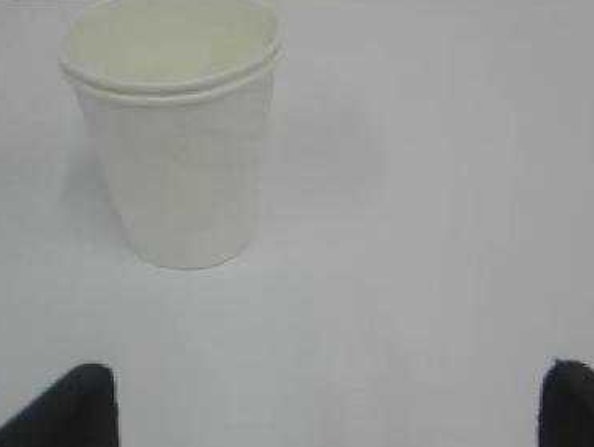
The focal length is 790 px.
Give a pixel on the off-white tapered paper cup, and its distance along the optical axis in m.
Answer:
(172, 120), 0.248 m

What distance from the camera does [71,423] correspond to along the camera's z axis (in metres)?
0.101

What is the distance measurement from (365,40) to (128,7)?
0.187m

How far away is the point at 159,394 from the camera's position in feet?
0.834

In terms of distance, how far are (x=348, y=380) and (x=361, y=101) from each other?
0.175 meters

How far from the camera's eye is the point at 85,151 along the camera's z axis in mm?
355

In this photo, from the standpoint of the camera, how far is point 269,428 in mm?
245

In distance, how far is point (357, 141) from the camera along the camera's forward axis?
0.365 m

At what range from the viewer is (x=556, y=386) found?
110mm

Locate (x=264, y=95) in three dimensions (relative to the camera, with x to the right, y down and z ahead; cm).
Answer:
(-1.1, -4.4, 26.9)

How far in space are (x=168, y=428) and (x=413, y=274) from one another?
0.354 ft

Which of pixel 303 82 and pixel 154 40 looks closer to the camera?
pixel 154 40

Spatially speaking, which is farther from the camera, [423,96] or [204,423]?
[423,96]

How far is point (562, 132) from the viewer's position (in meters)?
0.372

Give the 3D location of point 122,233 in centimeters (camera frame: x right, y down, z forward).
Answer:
(-6.9, 0.4, 31.4)

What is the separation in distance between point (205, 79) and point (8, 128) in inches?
6.42

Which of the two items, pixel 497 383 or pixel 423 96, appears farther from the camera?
pixel 423 96

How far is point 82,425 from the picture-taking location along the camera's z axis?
0.104m
